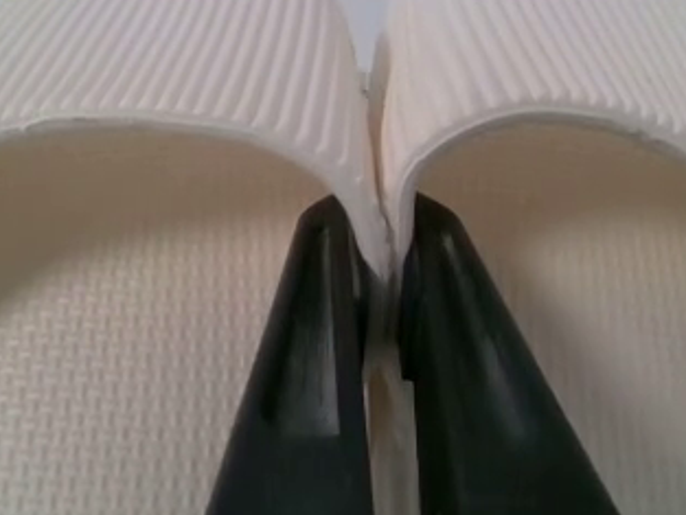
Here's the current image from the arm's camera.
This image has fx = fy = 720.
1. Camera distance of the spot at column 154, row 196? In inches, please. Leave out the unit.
8.5
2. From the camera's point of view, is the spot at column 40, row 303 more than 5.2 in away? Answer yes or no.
Yes.
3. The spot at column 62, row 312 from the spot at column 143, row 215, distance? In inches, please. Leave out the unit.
1.4
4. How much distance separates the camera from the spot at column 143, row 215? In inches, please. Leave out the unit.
8.5
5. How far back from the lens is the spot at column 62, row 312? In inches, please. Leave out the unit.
8.0
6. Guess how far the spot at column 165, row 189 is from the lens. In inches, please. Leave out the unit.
8.5
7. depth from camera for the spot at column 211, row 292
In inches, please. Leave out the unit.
8.3
